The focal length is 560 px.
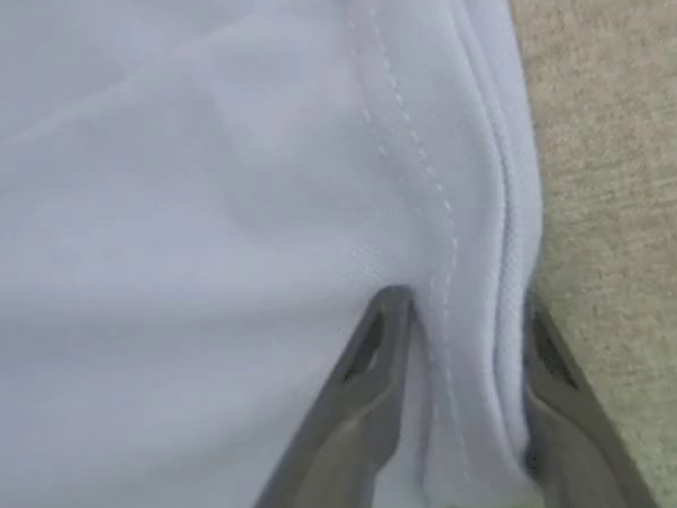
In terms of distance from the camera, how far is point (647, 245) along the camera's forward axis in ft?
0.270

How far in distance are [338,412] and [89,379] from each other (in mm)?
69

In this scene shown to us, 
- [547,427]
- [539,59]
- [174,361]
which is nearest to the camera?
[547,427]

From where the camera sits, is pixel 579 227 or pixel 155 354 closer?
pixel 579 227

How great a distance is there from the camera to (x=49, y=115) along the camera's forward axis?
12.4 centimetres

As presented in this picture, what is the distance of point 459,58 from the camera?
8.9cm

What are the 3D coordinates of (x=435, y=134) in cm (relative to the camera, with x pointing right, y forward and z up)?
(1.6, 9.1, 2.0)

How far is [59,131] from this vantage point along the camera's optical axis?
0.122 metres

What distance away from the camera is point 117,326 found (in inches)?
4.60

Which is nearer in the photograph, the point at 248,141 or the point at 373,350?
the point at 373,350

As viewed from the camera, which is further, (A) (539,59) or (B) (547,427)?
(A) (539,59)

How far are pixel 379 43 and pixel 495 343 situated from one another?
5.4 cm

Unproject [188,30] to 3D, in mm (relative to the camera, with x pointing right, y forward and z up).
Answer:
(-28, 114, 43)

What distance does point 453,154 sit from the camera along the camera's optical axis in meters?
0.090

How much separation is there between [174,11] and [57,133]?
34mm

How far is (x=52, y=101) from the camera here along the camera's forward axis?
125 mm

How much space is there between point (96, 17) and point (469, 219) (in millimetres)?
88

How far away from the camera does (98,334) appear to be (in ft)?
0.389

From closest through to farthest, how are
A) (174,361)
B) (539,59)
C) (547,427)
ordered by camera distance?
1. (547,427)
2. (539,59)
3. (174,361)

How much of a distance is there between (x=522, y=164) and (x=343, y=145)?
3.1 centimetres

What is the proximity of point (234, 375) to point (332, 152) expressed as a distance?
0.045m

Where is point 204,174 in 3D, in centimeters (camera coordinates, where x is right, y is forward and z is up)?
(-2.4, 11.1, 1.5)

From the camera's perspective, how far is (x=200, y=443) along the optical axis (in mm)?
112
